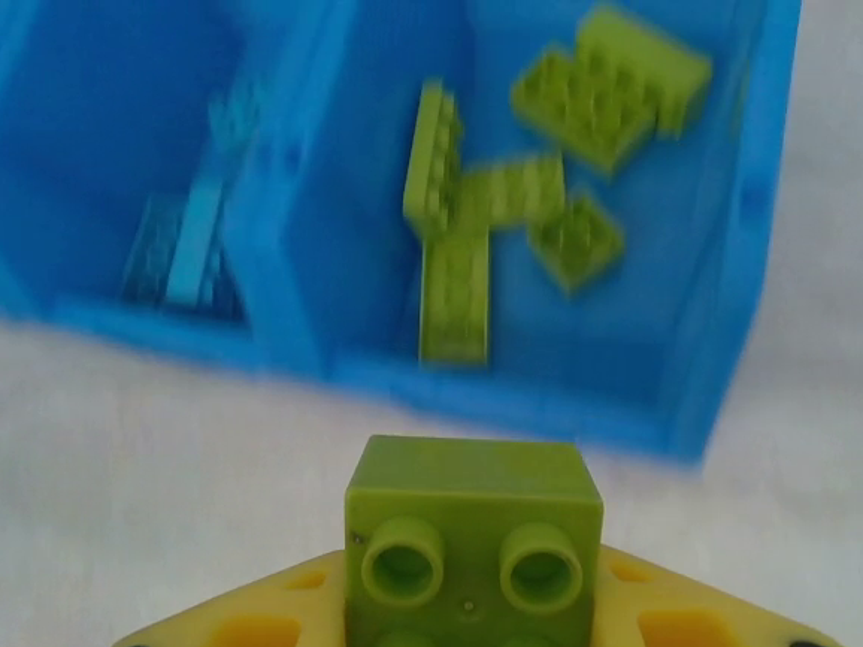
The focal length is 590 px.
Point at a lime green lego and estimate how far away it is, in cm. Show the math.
Location: (474, 534)
Opposite edges: (348, 576), (593, 576)
Apparent span = 593 - 348 = 245 px
Actual span ~ 3.0 cm
Depth = focal length * actual span / apparent span = 590 * 3.0 / 245 = 7.2 cm
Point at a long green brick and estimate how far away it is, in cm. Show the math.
Location: (454, 292)
Opposite edges: (421, 295), (488, 295)
Apparent span = 488 - 421 = 67 px
Actual span ~ 3.1 cm
Depth = focal length * actual span / apparent span = 590 * 3.1 / 67 = 27.3 cm
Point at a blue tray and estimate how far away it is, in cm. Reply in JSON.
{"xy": [99, 88], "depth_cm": 28.0}
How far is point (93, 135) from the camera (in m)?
0.281
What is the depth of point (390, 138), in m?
0.245
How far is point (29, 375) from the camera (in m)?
0.341
